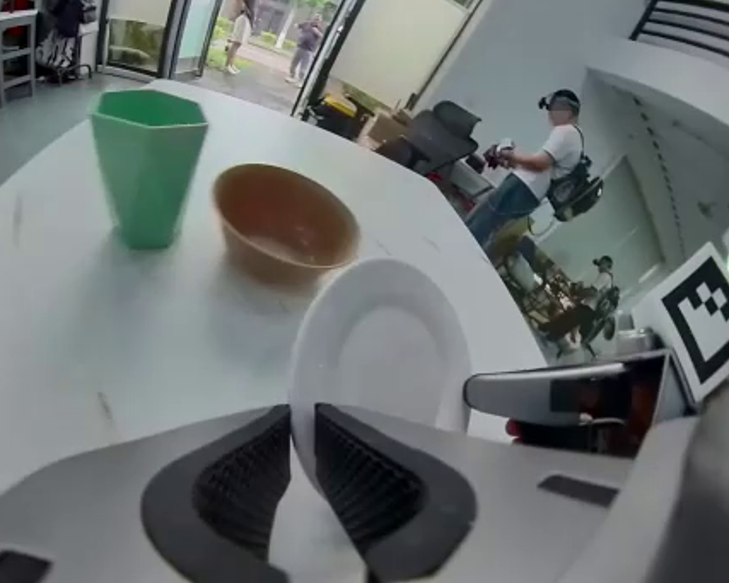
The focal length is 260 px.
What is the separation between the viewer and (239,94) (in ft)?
7.582

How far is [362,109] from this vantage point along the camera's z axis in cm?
139.6

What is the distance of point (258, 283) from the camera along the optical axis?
18.1 cm

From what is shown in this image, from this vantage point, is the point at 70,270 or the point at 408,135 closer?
the point at 70,270

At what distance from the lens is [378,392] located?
5.23 inches

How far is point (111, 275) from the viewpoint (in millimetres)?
114

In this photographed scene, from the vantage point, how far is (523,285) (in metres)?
3.148

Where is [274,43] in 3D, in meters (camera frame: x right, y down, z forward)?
(-1.035, -3.435, 2.517)

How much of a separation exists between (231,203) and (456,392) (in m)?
0.225

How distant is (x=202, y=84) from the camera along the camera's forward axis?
206.5 cm

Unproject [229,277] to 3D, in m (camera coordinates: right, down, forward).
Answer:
(-0.097, -0.010, 0.169)

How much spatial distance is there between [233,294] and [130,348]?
77 mm

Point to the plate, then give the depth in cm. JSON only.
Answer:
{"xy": [386, 353], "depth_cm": 13.9}

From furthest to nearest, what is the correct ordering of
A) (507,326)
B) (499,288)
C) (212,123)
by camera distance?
(499,288)
(507,326)
(212,123)

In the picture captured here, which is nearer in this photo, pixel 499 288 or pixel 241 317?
pixel 241 317

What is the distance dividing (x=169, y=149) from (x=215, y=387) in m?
0.135

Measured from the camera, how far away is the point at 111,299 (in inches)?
4.27

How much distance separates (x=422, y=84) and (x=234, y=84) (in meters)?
2.294
